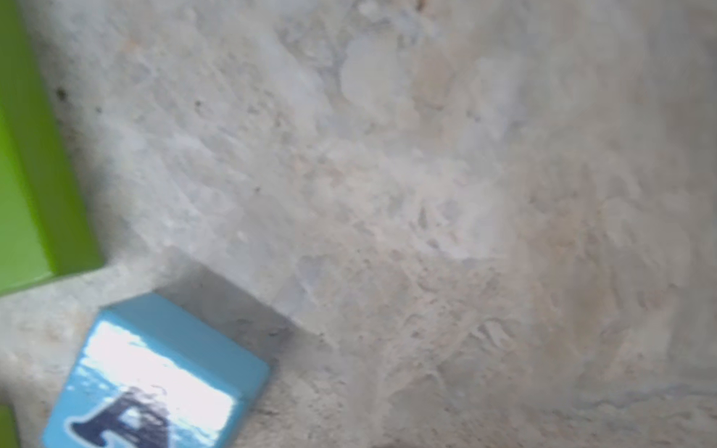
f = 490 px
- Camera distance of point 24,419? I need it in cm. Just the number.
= 10.4
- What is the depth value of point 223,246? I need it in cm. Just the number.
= 10.0
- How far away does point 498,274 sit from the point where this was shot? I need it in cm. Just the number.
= 9.6
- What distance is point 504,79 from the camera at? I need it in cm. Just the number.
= 9.5
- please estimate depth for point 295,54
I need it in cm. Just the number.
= 9.8
